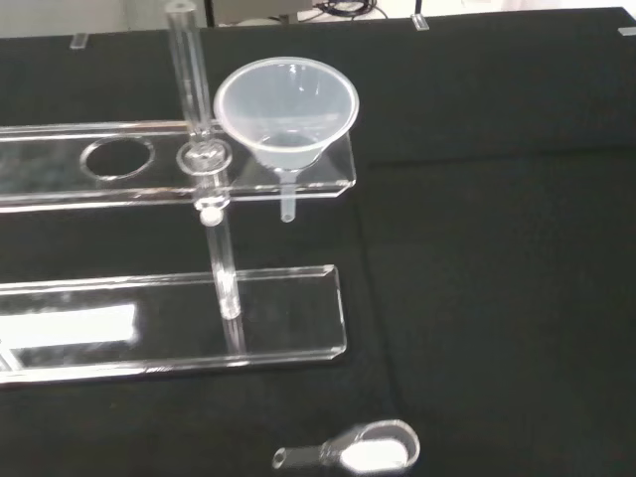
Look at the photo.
<question>Calculate the distance from the point at (98, 107) to the funnel at (286, 110). Answer in metres. Answer not visible if you can't see it.</question>
<answer>0.425</answer>
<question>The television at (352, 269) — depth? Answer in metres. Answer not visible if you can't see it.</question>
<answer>not visible</answer>
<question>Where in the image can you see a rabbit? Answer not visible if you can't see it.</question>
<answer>not visible</answer>
<question>Give me the depth of the stand at (299, 329). Answer in metres. Answer not visible if you can't see it.</question>
<answer>0.534</answer>
